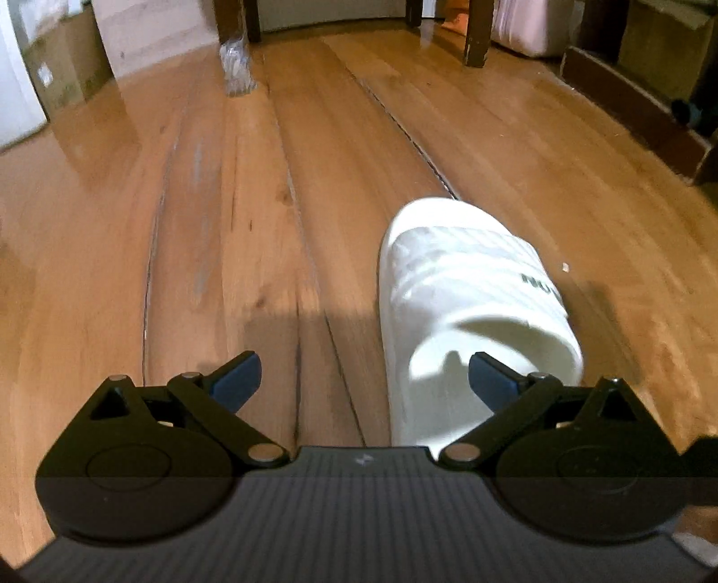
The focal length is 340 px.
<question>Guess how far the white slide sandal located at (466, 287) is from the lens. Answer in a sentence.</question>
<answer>It's about 139 mm away.</answer>
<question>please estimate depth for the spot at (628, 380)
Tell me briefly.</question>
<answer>Maybe 180 mm.</answer>
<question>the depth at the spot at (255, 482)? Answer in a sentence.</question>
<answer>The depth is 50 mm.</answer>
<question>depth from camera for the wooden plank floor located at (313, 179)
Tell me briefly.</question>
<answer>Estimated at 301 mm.</answer>
